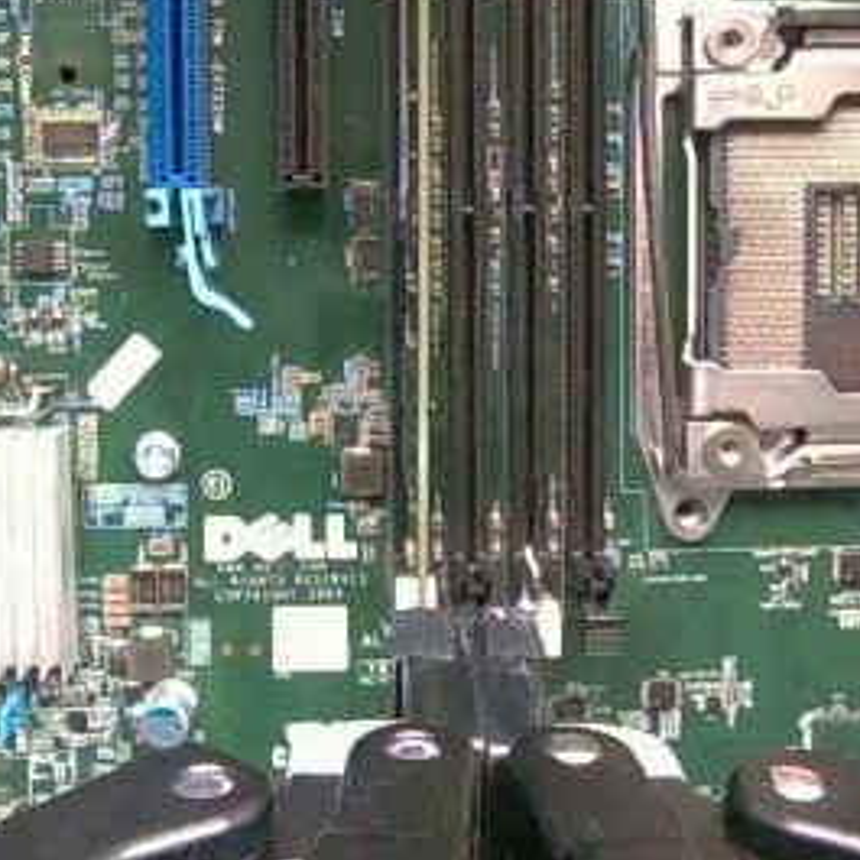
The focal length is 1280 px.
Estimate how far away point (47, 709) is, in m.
0.223
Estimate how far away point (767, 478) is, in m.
0.221
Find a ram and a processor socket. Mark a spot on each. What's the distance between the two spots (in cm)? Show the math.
Ram: at (426, 147), depth ≈ 21.8 cm
Processor socket: at (851, 245), depth ≈ 22.4 cm
Offset in the image plane ≈ 7.6 cm
Depth offset = 22.4 - 21.8 = 0.6 cm
Total distance = sqrt(offset in the image plane^2 + depth offset^2) = sqrt(7.6^2 + 0.6^2) = 7.6 cm
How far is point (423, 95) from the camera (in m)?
0.217
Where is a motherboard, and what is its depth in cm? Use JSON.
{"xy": [170, 439], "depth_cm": 22.2}
